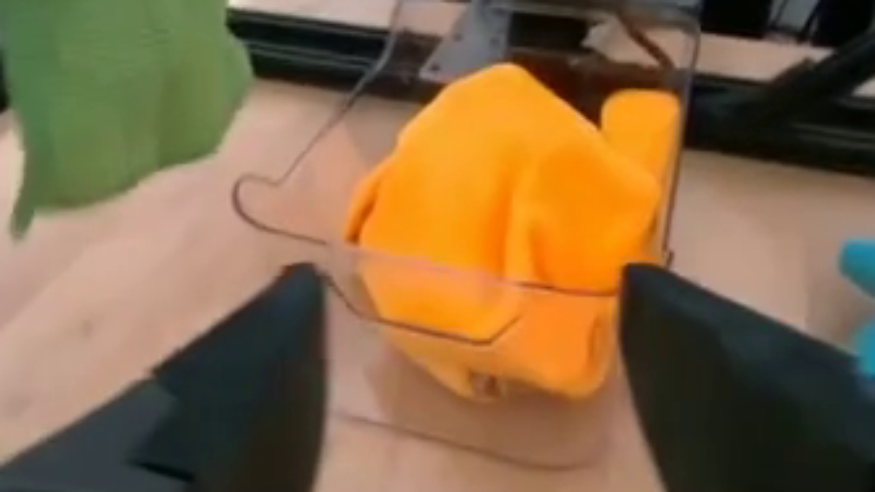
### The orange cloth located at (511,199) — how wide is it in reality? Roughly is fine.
0.14 m.

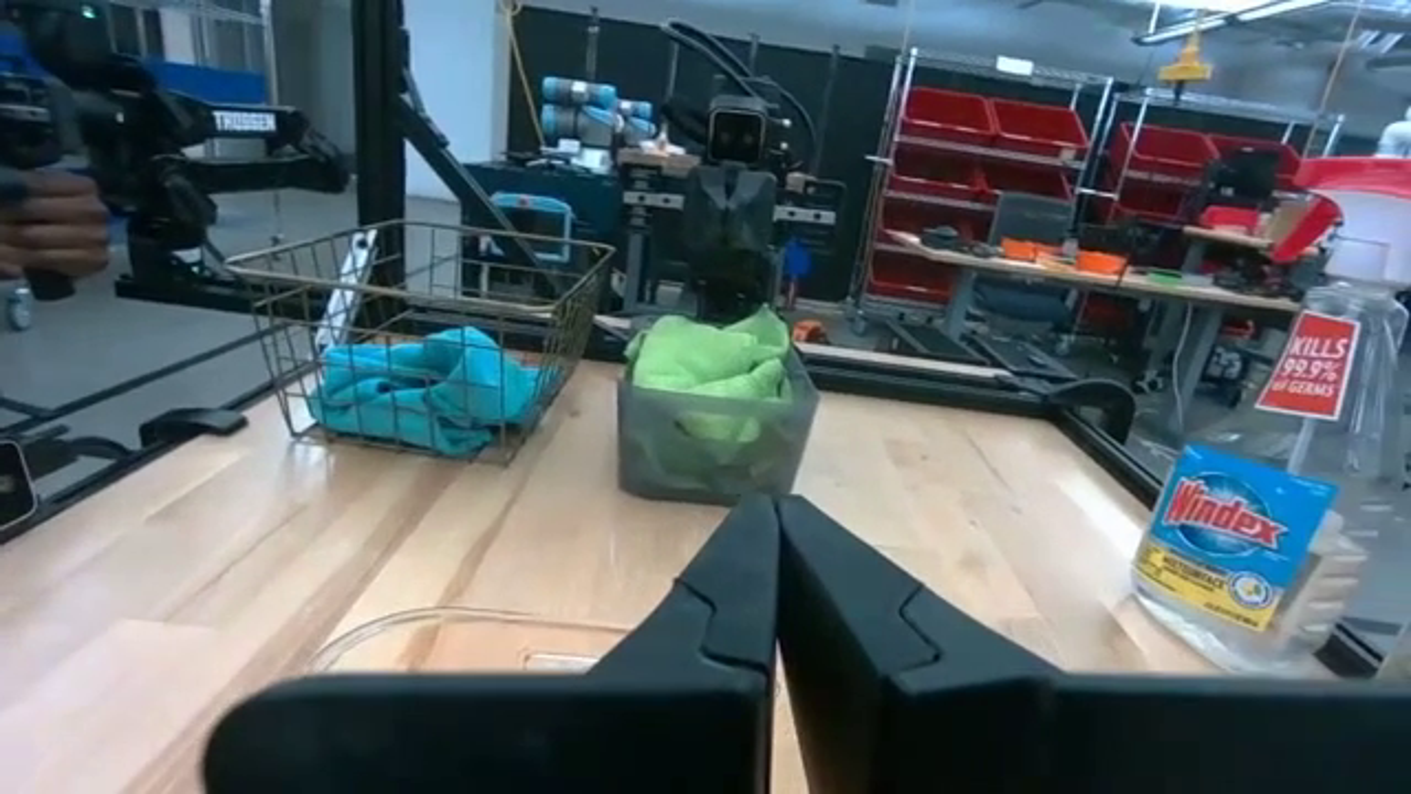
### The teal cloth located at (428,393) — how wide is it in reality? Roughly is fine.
0.08 m.

